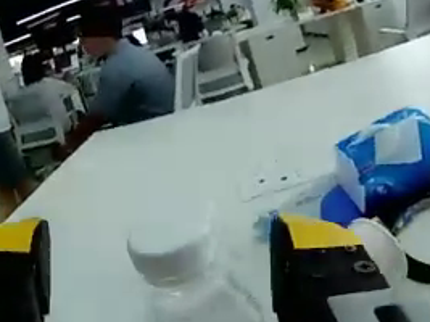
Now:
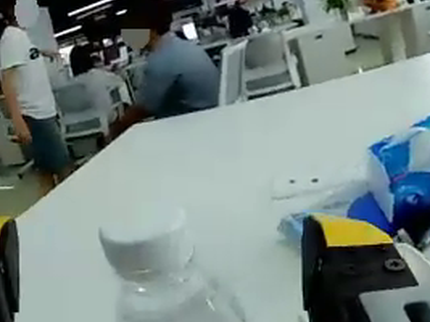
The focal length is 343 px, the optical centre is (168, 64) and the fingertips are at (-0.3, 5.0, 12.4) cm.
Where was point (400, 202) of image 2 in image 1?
[370, 192]
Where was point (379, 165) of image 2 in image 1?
[347, 160]
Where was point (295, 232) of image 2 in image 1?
[267, 231]
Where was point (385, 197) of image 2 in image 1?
[355, 189]
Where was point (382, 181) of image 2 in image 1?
[351, 174]
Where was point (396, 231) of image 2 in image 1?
[370, 219]
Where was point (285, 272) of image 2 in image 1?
[267, 267]
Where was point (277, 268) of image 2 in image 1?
[258, 263]
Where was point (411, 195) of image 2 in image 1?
[380, 186]
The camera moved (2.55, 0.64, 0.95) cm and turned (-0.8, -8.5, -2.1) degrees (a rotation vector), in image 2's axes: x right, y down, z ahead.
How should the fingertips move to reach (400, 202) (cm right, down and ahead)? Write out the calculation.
Match in image 1: (370, 192)
Lens distortion: too large to triangulate
Depth by eye ≈ 24.0 cm
Right of the camera ≈ 21.1 cm
Down from the camera ≈ 12.5 cm
From the fingertips = (right, down, depth) - fingertips = (21.1, 12.5, 24.0) - (-0.3, 5.0, 12.4) = (21.4, 7.5, 11.6) cm
Is that point where the fingertips would close? no
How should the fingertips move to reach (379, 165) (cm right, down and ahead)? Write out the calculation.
Match in image 1: (347, 160)
Lens distortion: too large to triangulate
Depth by eye ≈ 27.9 cm
Right of the camera ≈ 20.7 cm
Down from the camera ≈ 9.9 cm
From the fingertips = (right, down, depth) - fingertips = (20.7, 9.9, 27.9) - (-0.3, 5.0, 12.4) = (21.0, 4.9, 15.5) cm
Is that point where the fingertips would close? no
